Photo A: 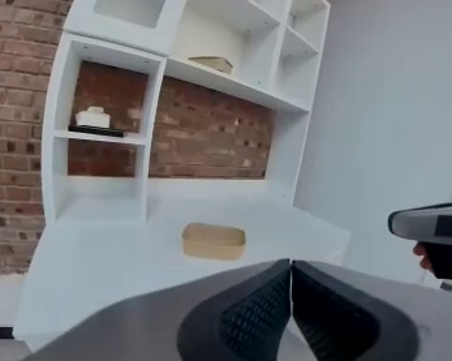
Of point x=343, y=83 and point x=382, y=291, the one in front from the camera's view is point x=382, y=291.
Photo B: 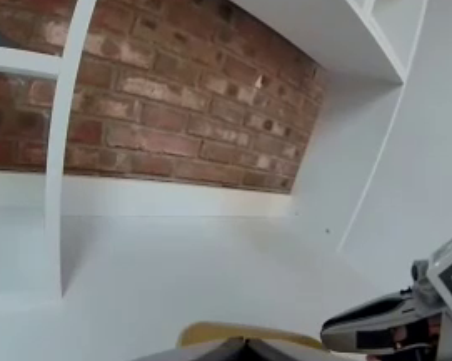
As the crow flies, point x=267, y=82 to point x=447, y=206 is 23.7 inches.
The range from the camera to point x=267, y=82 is 29.2 inches.
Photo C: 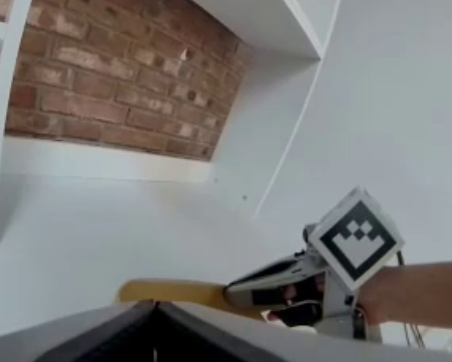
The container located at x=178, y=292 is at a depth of 9.9 inches.
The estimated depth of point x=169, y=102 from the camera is 28.3 inches.
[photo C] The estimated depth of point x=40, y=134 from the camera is 17.2 inches.
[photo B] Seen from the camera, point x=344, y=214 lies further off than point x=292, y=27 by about 5.9 inches.
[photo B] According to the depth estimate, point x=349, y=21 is 16.5 inches from the camera.
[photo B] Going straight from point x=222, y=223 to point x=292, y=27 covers 19.9 inches.
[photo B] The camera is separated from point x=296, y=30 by 21.9 inches.
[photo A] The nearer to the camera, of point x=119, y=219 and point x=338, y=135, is point x=119, y=219.
